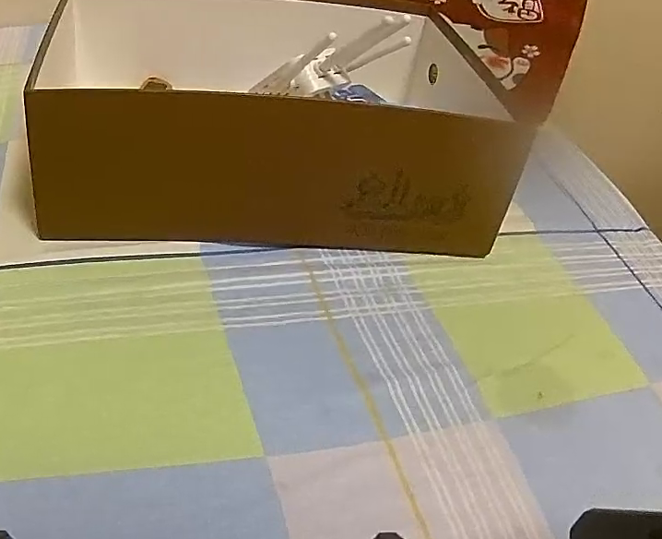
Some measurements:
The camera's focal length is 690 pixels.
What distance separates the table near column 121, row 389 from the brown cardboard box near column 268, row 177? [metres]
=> 0.172 m
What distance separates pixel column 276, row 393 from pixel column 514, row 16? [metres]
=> 0.501 m
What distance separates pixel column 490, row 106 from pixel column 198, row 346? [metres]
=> 0.301 m
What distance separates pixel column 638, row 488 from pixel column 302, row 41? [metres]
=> 0.486 m
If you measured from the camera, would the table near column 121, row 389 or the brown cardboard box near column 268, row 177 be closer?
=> the table
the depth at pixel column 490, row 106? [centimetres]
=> 53.0 cm
